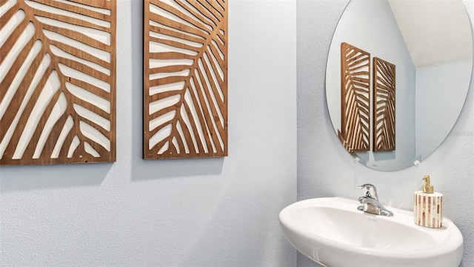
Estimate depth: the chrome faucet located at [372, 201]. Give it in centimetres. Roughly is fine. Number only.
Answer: 142
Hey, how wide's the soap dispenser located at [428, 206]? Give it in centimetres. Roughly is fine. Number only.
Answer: 9
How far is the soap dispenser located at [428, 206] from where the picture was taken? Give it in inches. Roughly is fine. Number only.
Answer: 50
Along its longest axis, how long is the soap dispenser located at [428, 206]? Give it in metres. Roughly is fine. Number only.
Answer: 0.16
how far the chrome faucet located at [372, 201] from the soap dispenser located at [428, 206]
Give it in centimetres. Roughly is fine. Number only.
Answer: 20
